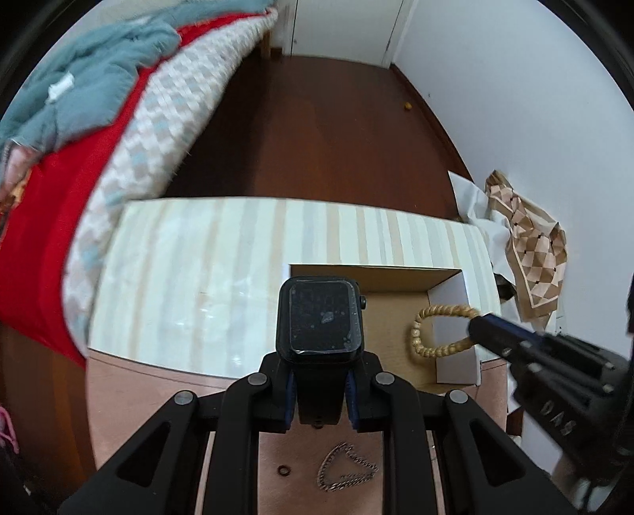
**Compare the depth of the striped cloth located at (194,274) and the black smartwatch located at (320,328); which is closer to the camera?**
The closer one is the black smartwatch.

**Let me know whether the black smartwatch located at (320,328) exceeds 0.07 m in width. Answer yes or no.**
no

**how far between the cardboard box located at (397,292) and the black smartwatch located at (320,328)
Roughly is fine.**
I'd say 21 cm.

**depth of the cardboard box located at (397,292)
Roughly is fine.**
I'd estimate 27 cm.

